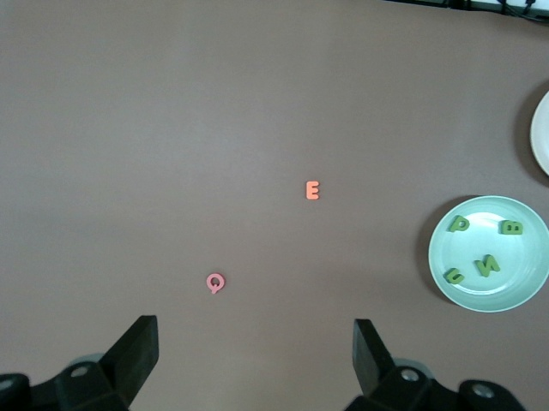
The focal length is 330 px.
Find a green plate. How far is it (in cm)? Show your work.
Location: (489, 247)
Edge pixels: (488, 196), (488, 312)
Apparent size = 312 - 196 = 116 px
Actual size ~ 19.8 cm
Distance = focal length * actual size / apparent size = 330 * 19.8 / 116 = 56.3 cm
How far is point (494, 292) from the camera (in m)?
0.572
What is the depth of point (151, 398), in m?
0.651
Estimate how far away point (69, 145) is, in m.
0.633
